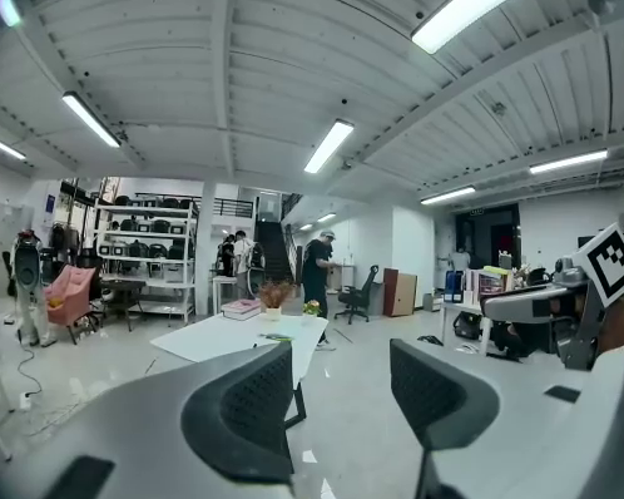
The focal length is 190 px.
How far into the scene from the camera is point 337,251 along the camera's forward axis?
498.1 cm

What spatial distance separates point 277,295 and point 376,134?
229.4cm

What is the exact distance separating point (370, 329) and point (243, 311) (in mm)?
2274

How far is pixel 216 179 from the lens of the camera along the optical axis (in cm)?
335.6

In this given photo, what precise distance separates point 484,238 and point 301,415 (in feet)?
16.618

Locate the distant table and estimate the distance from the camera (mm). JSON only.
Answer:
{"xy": [211, 340], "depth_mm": 786}

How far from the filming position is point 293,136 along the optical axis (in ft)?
7.825

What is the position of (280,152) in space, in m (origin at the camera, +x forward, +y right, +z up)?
(2.838, -0.536, 1.536)

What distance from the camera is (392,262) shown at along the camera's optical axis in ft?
11.398

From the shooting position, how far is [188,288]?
2.871 meters

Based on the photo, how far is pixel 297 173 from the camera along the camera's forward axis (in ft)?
11.723

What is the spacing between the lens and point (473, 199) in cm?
340.7

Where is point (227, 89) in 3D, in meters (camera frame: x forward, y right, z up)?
(1.508, -0.890, 1.564)

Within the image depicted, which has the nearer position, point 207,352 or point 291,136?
point 207,352

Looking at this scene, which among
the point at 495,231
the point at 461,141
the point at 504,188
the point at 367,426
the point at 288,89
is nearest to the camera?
the point at 367,426

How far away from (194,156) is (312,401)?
149.00 inches

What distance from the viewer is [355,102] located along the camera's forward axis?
65.42 inches

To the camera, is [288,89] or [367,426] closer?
[367,426]
